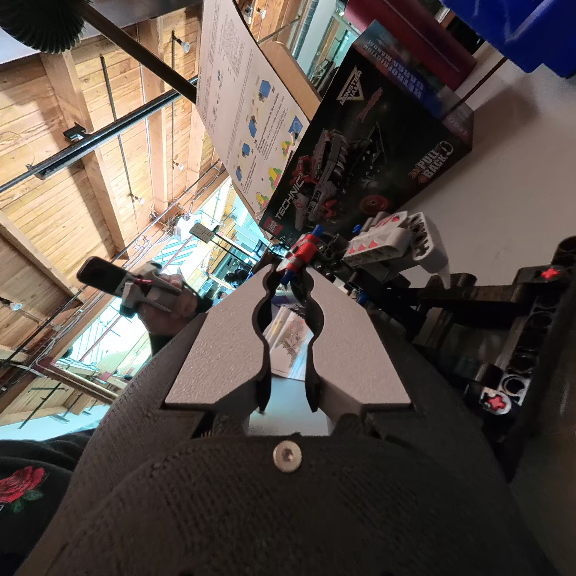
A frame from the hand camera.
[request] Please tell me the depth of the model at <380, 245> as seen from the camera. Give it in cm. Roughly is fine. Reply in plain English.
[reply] From where the picture was taken, the model at <380, 245> is about 9 cm away.
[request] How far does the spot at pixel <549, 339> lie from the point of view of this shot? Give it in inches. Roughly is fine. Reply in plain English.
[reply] Seen from the camera, the spot at pixel <549, 339> lies at a depth of 3 in.
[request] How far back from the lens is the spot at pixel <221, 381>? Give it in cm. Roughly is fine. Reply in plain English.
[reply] The spot at pixel <221, 381> sits 7 cm from the camera.
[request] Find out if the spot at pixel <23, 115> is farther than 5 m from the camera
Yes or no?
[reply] no
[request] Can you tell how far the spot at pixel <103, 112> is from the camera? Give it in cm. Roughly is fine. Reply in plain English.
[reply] Seen from the camera, the spot at pixel <103, 112> lies at a depth of 308 cm.
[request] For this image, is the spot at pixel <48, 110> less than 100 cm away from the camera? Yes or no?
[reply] no
